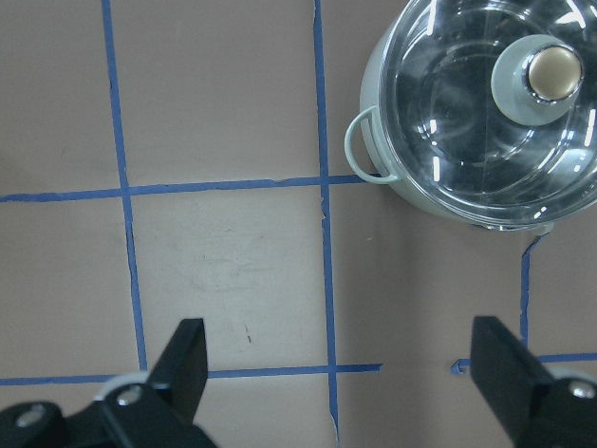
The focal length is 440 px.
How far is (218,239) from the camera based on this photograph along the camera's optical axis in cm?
54.1

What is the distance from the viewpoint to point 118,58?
514 mm

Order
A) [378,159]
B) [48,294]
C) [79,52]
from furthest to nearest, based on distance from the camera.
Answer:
[48,294] → [79,52] → [378,159]

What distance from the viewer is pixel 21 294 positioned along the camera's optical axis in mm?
557

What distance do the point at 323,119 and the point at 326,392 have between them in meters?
0.34

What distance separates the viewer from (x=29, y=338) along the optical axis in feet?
1.85

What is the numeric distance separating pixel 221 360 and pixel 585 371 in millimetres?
457

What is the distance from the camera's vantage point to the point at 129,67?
51.5 centimetres

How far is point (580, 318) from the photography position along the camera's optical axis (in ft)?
1.78

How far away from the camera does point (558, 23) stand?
41.5 centimetres

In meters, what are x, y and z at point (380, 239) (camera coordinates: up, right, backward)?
(-0.019, 0.099, -0.535)

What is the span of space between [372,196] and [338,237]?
0.07 meters

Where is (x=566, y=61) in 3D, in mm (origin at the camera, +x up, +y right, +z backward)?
(117, 192, -313)

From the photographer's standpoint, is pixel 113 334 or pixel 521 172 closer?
pixel 521 172

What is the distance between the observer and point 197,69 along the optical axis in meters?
0.51

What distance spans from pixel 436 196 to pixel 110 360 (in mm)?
446

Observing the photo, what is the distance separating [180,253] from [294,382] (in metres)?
0.22

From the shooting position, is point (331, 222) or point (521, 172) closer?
point (521, 172)

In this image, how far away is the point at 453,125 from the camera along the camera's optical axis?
0.47 meters

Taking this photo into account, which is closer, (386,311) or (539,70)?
(539,70)

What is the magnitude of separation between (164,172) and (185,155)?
3.3 centimetres

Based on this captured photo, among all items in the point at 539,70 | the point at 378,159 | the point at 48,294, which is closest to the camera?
the point at 539,70

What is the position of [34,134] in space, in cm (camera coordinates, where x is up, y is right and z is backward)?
(10.6, -31.2, -52.9)
